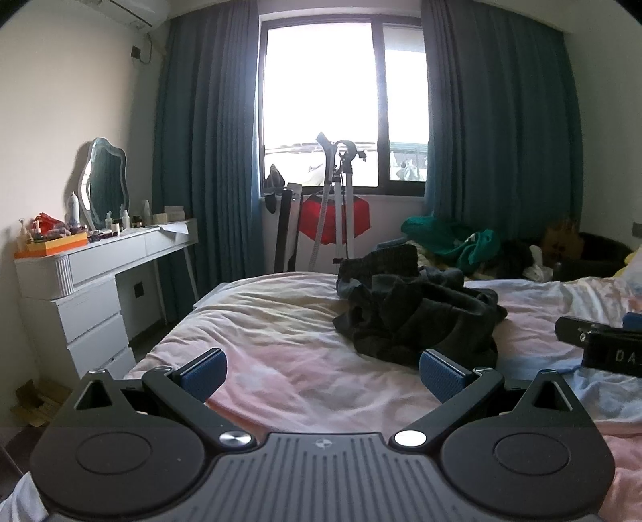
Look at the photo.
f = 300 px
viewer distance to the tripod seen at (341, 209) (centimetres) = 141.7
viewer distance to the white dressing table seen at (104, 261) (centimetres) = 100.5
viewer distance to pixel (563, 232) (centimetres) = 142.3
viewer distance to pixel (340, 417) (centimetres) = 33.1
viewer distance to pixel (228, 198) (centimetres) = 181.5
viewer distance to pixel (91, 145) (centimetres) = 110.8
